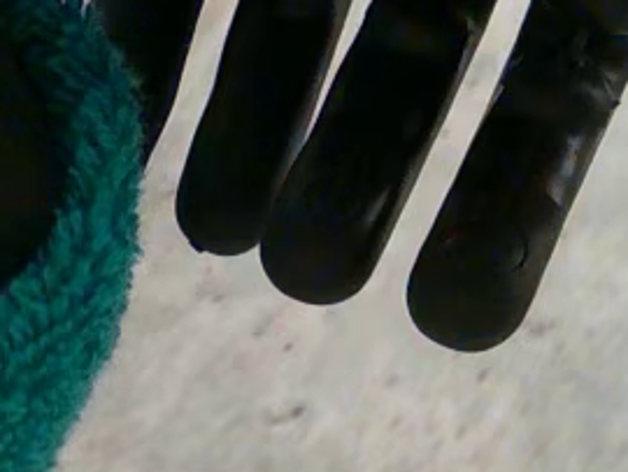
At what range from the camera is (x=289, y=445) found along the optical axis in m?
0.548

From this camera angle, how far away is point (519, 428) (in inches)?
21.83

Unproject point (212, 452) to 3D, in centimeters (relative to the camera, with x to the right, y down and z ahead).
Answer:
(-6.1, 13.1, 54.6)

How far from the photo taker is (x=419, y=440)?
21.67 inches

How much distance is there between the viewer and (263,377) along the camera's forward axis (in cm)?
57.0

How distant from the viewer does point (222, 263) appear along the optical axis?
0.609 m

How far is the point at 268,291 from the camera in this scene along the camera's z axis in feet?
1.968

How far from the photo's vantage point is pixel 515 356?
0.578 meters

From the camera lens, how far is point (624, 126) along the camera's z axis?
65.9 cm

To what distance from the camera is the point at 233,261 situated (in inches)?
24.01
